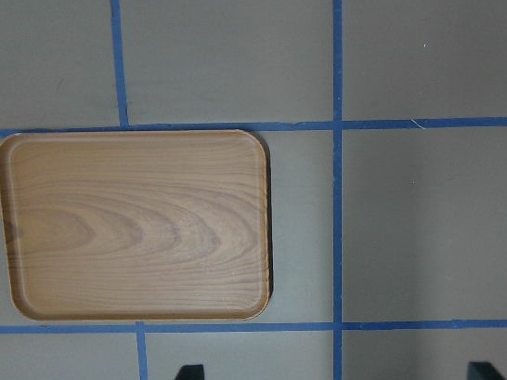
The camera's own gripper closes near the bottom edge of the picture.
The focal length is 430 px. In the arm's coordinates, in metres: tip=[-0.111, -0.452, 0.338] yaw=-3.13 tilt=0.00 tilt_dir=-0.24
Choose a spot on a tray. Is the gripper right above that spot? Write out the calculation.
Tray: at (131, 225)
Where the gripper would land: (313, 235)
Gap right in the image ~ -0.215 m
Gap up in the image ~ 0.016 m
Image right, in the arm's axes = (cos(yaw), sin(yaw)) = (cos(-3.13), sin(-3.13)) = (-1.000, -0.012)
Image up, in the arm's axes = (-sin(yaw), cos(yaw)) = (0.012, -1.000)
Move = gap right * image right + gap up * image up = -0.215 * (-1.000, -0.012) + 0.016 * (0.012, -1.000) = (0.215, -0.013) m
New position = tip + move = (-0.111, -0.452) + (0.215, -0.013) = (0.104, -0.465) m
Distance to move = sqrt(0.215**2 + (-0.013)**2) = 0.215 m
Lined up (within 0.02 m)? 0.215 >= 0.02, so no
